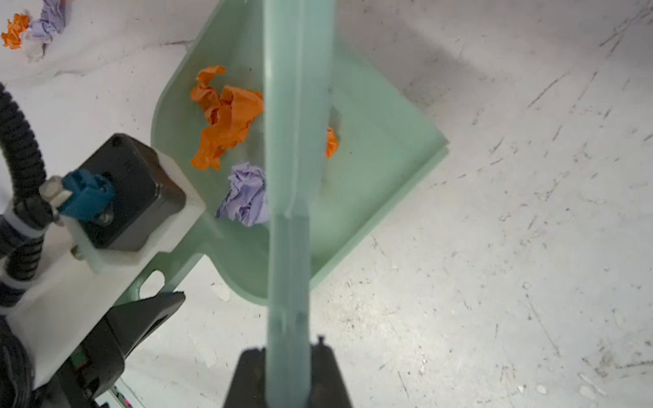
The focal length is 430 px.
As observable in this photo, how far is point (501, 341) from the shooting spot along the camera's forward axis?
24.2cm

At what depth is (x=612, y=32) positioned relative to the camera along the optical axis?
200 mm

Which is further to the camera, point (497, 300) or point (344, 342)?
point (344, 342)

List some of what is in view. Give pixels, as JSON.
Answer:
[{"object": "pale green brush", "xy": [300, 15]}]

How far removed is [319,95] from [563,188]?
187mm

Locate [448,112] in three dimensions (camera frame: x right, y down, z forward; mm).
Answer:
(64, -47, 235)

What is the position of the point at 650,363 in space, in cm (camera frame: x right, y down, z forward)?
(13.7, 6.0, 21.7)

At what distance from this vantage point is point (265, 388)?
0.085 metres

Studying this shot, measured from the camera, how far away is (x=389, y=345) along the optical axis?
26.9 cm

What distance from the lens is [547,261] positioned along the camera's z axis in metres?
0.228

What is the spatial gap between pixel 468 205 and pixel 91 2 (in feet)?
1.155

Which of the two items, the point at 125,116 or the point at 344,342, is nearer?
the point at 344,342

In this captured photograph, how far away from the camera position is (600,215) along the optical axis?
0.215 metres

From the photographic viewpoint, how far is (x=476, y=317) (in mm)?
246

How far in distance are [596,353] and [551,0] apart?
15.3 cm

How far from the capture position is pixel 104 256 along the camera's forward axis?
0.153 metres

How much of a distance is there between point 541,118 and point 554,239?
0.054 metres

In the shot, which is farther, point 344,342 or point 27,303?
point 344,342
